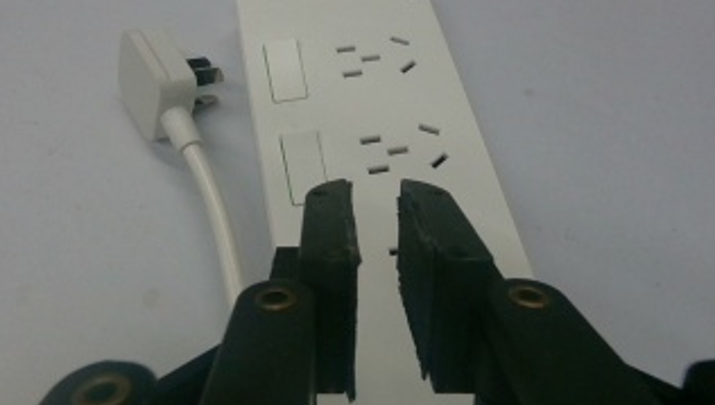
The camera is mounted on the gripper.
Can you tell how far the spot at pixel (161,225) is from the camera?
=> 193 mm
Can you tell how far the spot at pixel (464,315) is from the camera?
=> 78 mm
Can you tell how far the spot at pixel (358,78) is from the camera?
=> 199 mm
Can you tell how far the spot at pixel (453,263) is from the camera?
=> 77 mm
